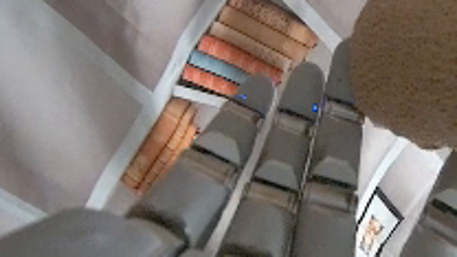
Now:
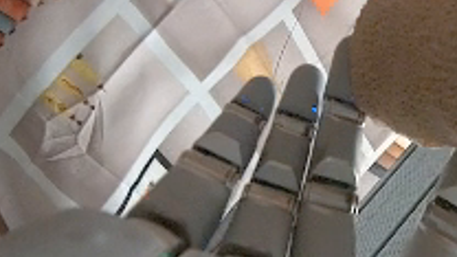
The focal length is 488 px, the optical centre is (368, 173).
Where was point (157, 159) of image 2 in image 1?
[376, 194]
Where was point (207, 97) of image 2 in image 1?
hidden
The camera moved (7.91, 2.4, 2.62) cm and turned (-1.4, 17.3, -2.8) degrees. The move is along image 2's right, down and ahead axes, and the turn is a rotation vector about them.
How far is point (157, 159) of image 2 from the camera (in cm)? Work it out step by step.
Same point in image 1: (376, 194)
Lens distortion: small
Corrected for the turn = (376, 194) rotated by (1.4, -17.3, 2.8) degrees = (224, 179)
Shift in x = 224 - 157 = 67 px
Pixels from centre = 224 - 368 = -144 px
Depth = (focal length * move right - pixels from centre * move ahead) / shift = (488 * 7.91 - (-144) * 2.62) / 67 = (3860.08 - (-377.28)) / 67 = 4237.36 / 67 = 63.2 cm
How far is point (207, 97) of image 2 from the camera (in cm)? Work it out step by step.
Same point in image 1: hidden, so can't triangulate
Estimated depth: about 64.7 cm
